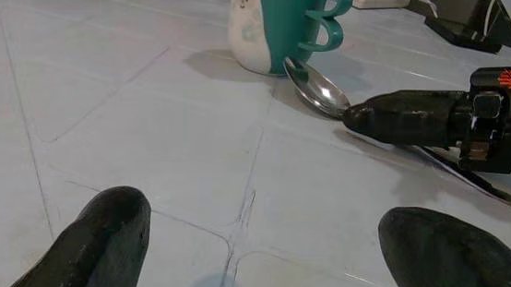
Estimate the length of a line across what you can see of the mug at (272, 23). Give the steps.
Physical size ~ 8.7 cm
Edges: (229, 23), (338, 23)
Size in pixels = 338 - 229 = 109 px
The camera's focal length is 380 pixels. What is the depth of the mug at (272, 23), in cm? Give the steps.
Depth = focal length * physical size / size in pixels = 380 * 8.7 / 109 = 30.3 cm
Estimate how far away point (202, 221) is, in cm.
17.1
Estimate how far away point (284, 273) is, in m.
0.154
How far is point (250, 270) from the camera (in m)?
0.152
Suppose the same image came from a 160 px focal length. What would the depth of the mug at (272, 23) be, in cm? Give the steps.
Depth = focal length * physical size / size in pixels = 160 * 8.7 / 109 = 12.8 cm
